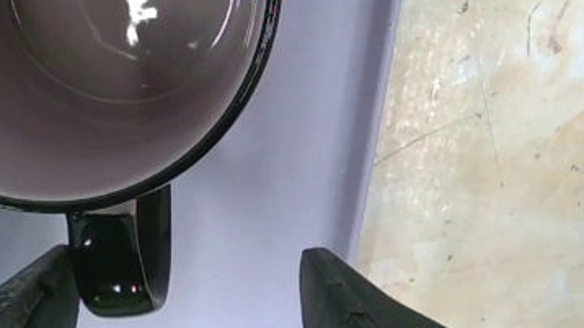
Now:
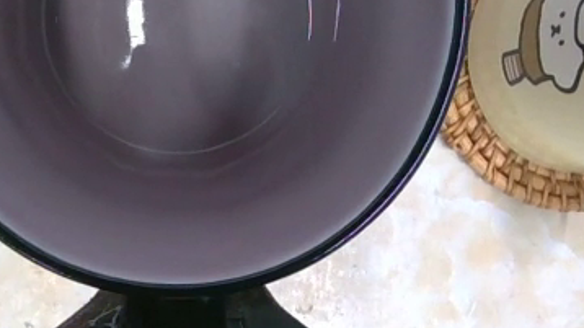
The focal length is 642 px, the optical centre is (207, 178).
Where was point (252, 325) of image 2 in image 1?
on the gripper
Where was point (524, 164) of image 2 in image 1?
out of view
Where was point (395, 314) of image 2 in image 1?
out of view
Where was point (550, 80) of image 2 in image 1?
out of view
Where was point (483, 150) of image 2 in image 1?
out of view
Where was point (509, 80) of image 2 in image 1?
out of view
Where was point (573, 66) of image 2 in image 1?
out of view
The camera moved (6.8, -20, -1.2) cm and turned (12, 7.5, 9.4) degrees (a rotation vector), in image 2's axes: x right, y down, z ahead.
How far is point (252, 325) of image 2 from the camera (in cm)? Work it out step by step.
Same point in image 1: it moves with the camera, so can't triangulate
Depth ≈ 9.9 cm
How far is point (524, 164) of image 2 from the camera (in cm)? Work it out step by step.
Same point in image 1: out of view, so can't triangulate
Depth ≈ 21.3 cm
